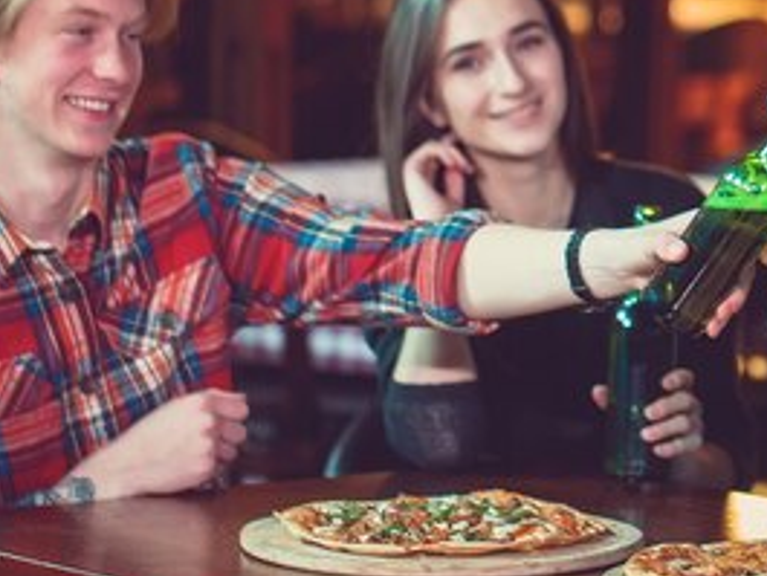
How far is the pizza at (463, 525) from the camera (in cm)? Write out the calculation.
Edge pixels: (293, 536), (598, 517)
Real span ≈ 27.3 cm
Span in pixels = sqrt((598 - 293)^2 + (536 - 517)^2) = 306 px
Focal length ≈ 3110 px
Distance = focal length * real span / span in pixels = 3110 * 27.3 / 306 = 277.5 cm
